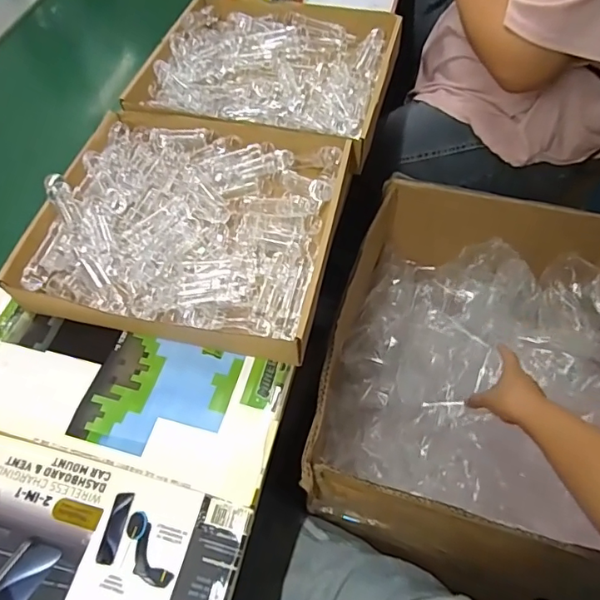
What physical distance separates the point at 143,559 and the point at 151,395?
13.3 centimetres

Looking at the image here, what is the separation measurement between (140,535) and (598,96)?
0.83 meters

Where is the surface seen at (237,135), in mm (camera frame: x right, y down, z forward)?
(-74, -196, 582)

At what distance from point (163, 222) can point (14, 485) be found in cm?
27.0

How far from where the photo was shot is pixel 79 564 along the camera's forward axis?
39.4 centimetres

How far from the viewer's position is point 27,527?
16.21 inches

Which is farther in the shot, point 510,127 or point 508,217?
point 508,217

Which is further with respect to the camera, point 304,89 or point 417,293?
point 417,293

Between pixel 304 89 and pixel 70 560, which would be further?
pixel 304 89

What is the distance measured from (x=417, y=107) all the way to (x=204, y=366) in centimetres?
59.3

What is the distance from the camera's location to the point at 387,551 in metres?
0.59

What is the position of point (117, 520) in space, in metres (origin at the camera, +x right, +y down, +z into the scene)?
(-0.148, 0.177, 0.412)

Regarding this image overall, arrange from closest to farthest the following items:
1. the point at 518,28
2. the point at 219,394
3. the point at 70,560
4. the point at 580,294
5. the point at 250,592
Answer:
the point at 70,560
the point at 219,394
the point at 250,592
the point at 518,28
the point at 580,294

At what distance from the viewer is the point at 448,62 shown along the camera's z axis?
0.86 metres

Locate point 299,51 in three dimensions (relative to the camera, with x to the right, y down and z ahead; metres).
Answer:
(-0.002, -0.358, 0.701)

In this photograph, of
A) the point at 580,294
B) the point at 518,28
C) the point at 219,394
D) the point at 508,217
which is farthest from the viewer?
the point at 508,217

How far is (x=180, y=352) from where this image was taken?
0.49 meters

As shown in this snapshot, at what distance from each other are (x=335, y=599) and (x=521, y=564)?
18.5cm

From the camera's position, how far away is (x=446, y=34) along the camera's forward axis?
87.7 cm

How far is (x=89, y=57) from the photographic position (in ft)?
3.31

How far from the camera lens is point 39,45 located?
2.930ft

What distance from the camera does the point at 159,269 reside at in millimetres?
469

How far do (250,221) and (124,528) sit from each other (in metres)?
0.31
